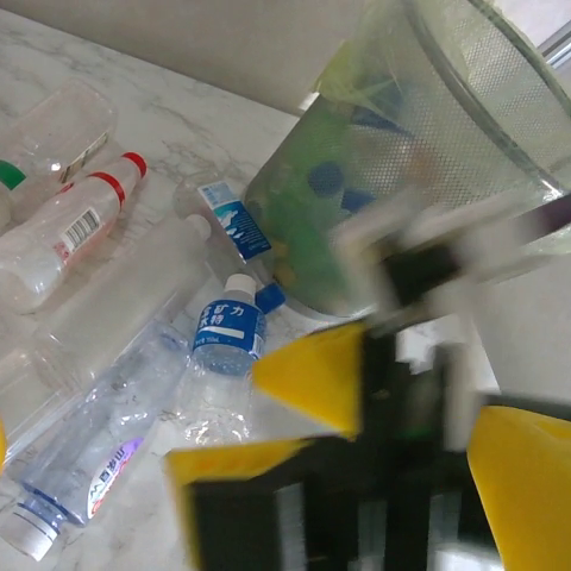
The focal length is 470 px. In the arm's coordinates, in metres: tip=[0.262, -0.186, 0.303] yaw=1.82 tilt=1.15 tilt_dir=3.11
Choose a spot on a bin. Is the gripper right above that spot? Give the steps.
Bin: at (471, 143)
Going straight down, the gripper lands at: (3, 519)
Gap right in the image ≈ 0.203 m
Gap up in the image ≈ 0.228 m
Image right, in the arm's axes = (cos(yaw), sin(yaw)) = (cos(1.82), sin(1.82)) = (-0.247, 0.969)
Image up, in the arm's axes = (-sin(yaw), cos(yaw)) = (-0.969, -0.247)
Move = gap right * image right + gap up * image up = 0.203 * (-0.247, 0.969) + 0.228 * (-0.969, -0.247) = (-0.271, 0.140) m
New position = tip + move = (0.262, -0.186) + (-0.271, 0.140) = (-0.009, -0.046) m
Distance to move = sqrt((-0.271)^2 + 0.140^2) = 0.305 m
Lined up (within 0.02 m)? 0.305 >= 0.02, so no
